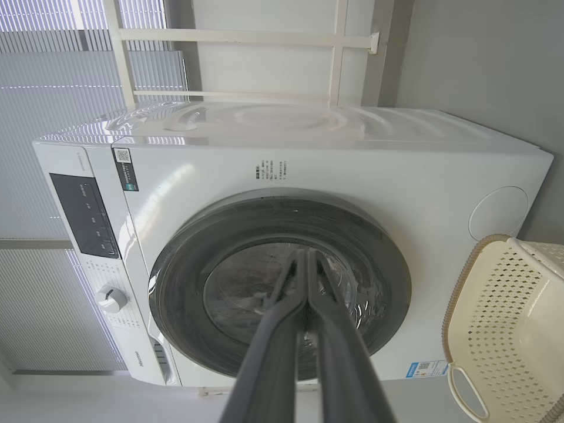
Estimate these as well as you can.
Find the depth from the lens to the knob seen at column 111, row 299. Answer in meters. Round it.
0.55
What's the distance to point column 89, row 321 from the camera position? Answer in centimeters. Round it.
191
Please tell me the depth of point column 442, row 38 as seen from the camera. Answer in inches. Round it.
33
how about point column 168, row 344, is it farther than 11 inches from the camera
yes
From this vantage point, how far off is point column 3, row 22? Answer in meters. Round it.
1.27
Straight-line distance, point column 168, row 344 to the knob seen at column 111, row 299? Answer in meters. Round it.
0.16
